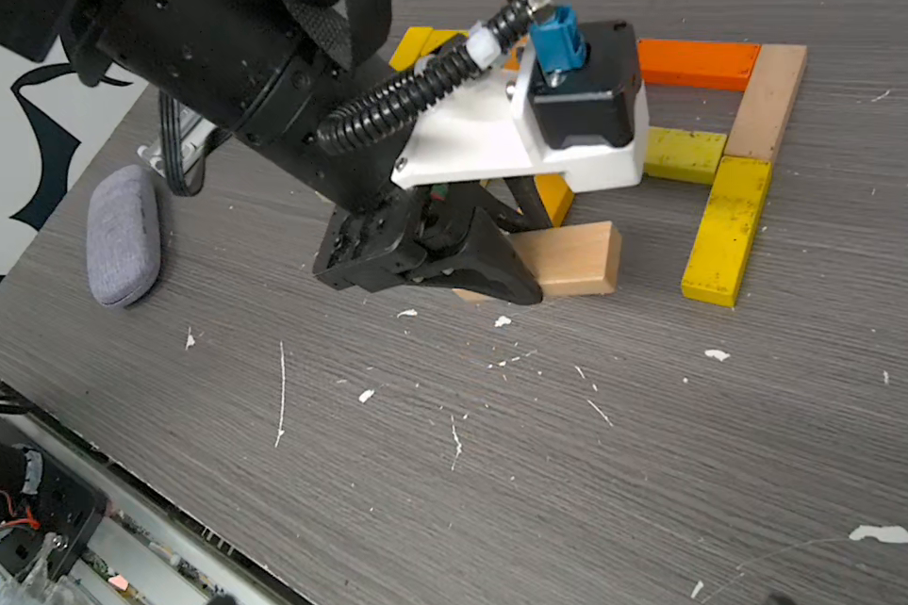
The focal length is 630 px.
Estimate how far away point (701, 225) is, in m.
0.377
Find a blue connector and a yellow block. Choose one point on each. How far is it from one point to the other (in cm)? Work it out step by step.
Blue connector: at (557, 37), depth ≈ 19.2 cm
Yellow block: at (740, 186), depth ≈ 37.7 cm
Difference across the image ≈ 12.4 cm
Depth difference = 37.7 - 19.2 = 18.5 cm
Total distance = √(difference across the image² + depth difference²) = √(12.4² + 18.5²) = 22.3 cm
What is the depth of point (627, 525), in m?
0.330
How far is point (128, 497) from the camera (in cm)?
48.1
